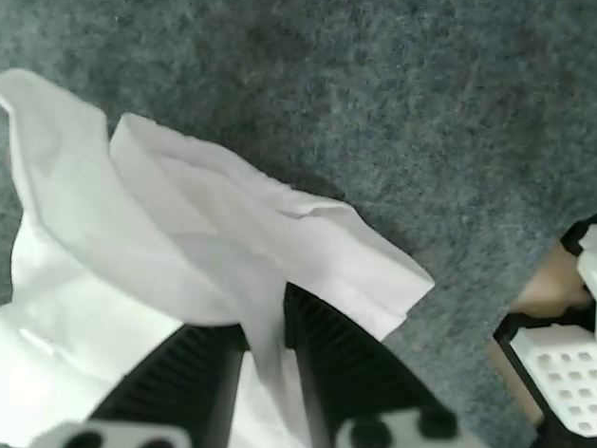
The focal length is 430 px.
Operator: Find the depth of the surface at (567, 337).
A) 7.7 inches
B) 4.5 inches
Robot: A
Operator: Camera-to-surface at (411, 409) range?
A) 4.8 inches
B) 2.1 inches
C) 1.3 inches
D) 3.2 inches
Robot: D
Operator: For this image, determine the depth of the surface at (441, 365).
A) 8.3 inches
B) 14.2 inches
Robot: A
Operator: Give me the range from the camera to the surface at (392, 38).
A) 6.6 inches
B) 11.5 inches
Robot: A
